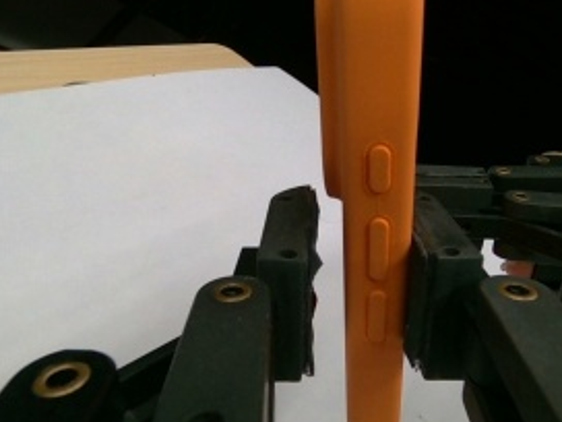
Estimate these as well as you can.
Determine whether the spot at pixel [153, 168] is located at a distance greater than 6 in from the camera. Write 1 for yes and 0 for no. 1
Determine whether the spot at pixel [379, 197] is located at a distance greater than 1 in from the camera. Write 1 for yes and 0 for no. 1
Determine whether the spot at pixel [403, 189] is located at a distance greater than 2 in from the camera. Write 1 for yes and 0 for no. 1
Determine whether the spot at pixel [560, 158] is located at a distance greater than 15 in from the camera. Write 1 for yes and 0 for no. 0
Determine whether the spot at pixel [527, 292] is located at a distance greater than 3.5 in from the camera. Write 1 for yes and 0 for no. 0
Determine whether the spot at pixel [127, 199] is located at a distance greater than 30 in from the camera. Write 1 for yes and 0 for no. 0
